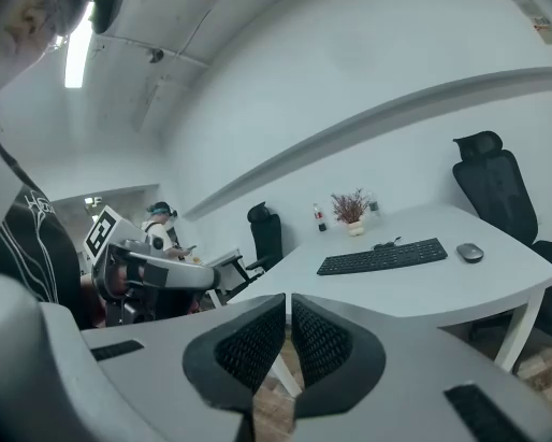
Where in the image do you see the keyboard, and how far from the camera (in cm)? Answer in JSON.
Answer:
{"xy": [383, 257], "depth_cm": 48.6}

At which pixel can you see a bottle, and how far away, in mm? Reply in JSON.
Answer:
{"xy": [318, 216], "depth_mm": 1314}

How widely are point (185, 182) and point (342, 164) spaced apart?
219.9 centimetres

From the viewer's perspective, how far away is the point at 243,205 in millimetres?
1873

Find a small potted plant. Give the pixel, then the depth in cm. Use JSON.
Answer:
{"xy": [352, 209], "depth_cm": 85.3}

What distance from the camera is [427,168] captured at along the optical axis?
2.689ft

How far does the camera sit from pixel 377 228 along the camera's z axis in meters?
0.850

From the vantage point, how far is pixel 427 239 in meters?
0.468

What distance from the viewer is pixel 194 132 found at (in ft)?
6.248

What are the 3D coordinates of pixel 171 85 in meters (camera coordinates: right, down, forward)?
(-1.458, -1.817, 1.622)

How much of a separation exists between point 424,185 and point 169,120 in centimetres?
355.8

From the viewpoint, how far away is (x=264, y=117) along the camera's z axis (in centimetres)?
128.2

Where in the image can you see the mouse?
(470, 253)

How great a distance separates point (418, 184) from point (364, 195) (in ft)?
1.314

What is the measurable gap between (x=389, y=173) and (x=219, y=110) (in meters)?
1.798

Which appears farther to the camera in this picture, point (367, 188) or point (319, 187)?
point (319, 187)

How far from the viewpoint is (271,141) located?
1301 mm

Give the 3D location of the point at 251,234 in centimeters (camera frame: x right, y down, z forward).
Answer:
(-28.5, 16.4, 190.1)

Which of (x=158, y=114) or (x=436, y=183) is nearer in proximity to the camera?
(x=436, y=183)

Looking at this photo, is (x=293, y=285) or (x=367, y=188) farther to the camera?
(x=367, y=188)

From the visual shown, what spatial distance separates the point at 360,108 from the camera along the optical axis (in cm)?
85.8
